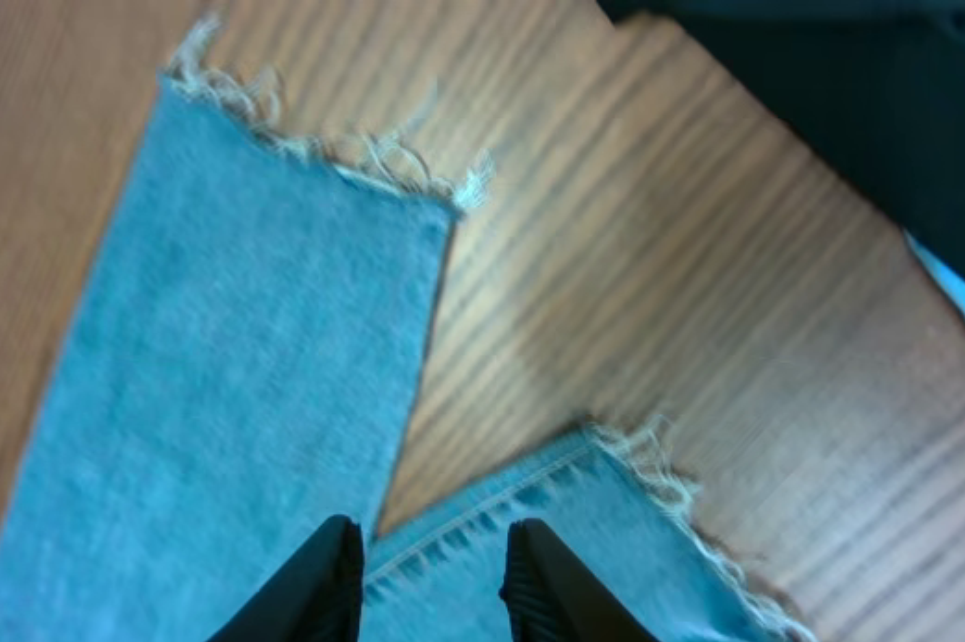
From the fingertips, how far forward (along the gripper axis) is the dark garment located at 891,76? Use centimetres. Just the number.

10.1

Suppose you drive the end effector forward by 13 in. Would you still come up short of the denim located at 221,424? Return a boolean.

false

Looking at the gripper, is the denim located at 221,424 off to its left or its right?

left

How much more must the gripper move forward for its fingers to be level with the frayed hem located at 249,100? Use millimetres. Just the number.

158

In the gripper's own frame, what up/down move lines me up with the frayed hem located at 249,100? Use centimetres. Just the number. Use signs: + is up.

5.7

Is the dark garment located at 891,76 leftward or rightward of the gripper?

right

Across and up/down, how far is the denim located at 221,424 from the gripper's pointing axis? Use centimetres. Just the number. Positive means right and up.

[-8.7, -6.6]

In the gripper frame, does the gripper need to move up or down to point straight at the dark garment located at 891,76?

up

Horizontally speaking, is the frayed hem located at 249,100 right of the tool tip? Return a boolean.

false

